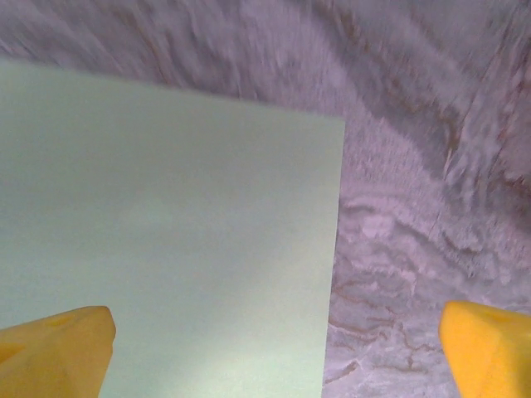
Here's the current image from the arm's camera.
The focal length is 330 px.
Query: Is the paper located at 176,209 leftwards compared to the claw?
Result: yes
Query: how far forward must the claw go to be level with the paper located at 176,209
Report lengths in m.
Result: about 0.074 m
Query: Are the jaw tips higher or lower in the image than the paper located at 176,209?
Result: lower
